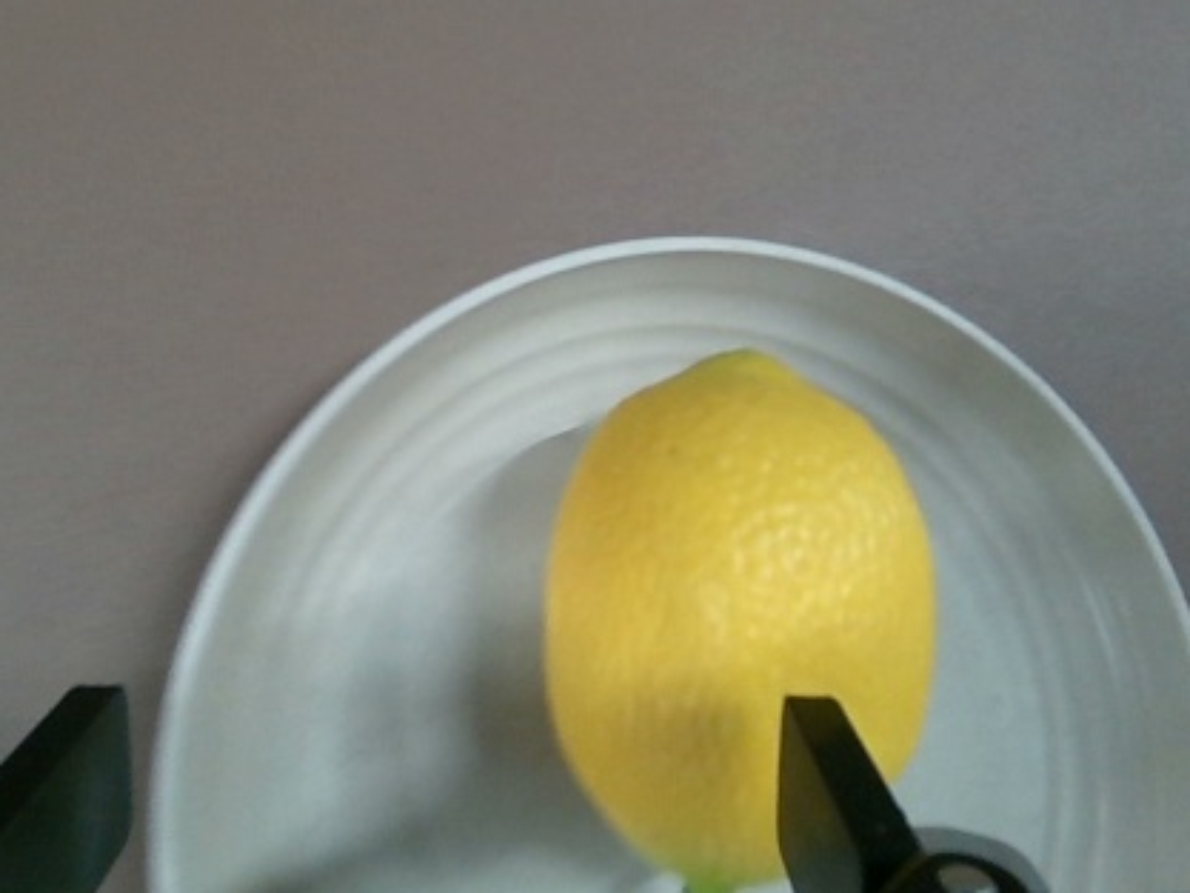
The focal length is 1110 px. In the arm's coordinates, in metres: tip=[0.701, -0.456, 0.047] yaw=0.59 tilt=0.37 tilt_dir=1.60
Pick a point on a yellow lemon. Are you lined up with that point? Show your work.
Yellow lemon: at (743, 600)
Going straight down, the gripper lands at: (427, 717)
Gap right in the picture ~ 0.039 m
Gap up in the picture ~ 0.021 m
Picture right, in the arm's axes = (cos(yaw), sin(yaw)) = (cos(0.59), sin(0.59)) = (0.831, 0.556)
Picture up, in the arm's axes = (-sin(yaw), cos(yaw)) = (-0.556, 0.831)
Move = gap right * picture right + gap up * picture up = 0.039 * (0.831, 0.556) + 0.021 * (-0.556, 0.831) = (0.021, 0.039) m
Goal = tip + move = (0.701, -0.456) + (0.021, 0.039) = (0.722, -0.417) m
Length of the move = sqrt(0.021**2 + 0.039**2) = 0.044 m
Lined up (within 0.02 m)? 0.044 >= 0.02, so no
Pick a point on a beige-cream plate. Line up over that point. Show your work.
Beige-cream plate: at (346, 600)
Going straight down, the gripper lands at: (427, 717)
Gap right in the picture ~ -0.016 m
Gap up in the picture ~ 0.021 m
Picture right, in the arm's axes = (cos(yaw), sin(yaw)) = (cos(0.59), sin(0.59)) = (0.831, 0.556)
Picture up, in the arm's axes = (-sin(yaw), cos(yaw)) = (-0.556, 0.831)
Move = gap right * picture right + gap up * picture up = -0.016 * (0.831, 0.556) + 0.021 * (-0.556, 0.831) = (-0.025, 0.009) m
Goal = tip + move = (0.701, -0.456) + (-0.025, 0.009) = (0.676, -0.447) m
Length of the move = sqrt((-0.025)**2 + 0.009**2) = 0.027 m
Lined up already (within 0.02 m)? 0.027 >= 0.02, so no
